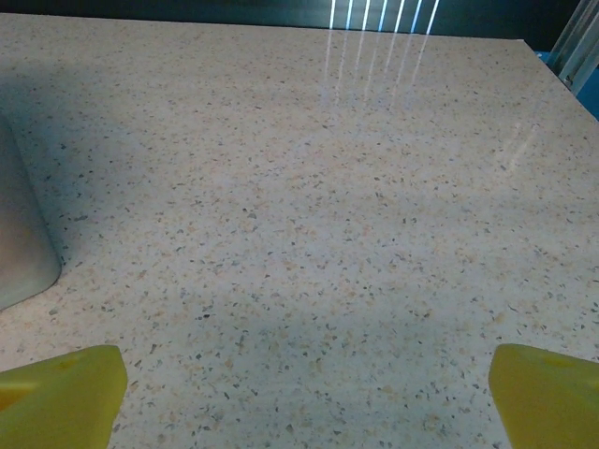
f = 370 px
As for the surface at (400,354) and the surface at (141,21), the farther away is the surface at (141,21).
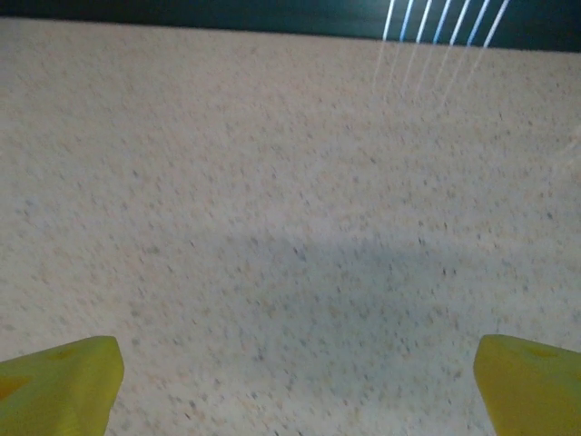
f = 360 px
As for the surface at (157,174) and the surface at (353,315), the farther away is the surface at (157,174).
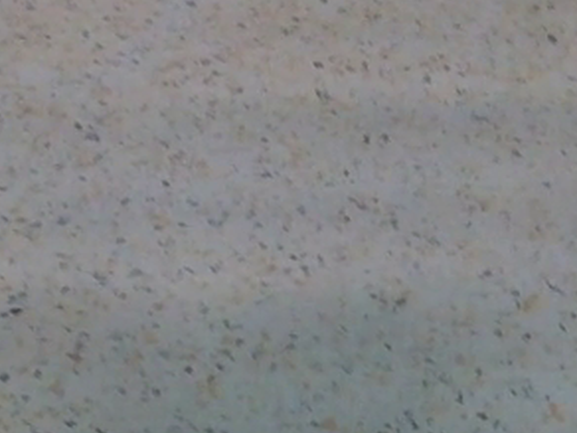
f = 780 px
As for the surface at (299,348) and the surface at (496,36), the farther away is the surface at (496,36).
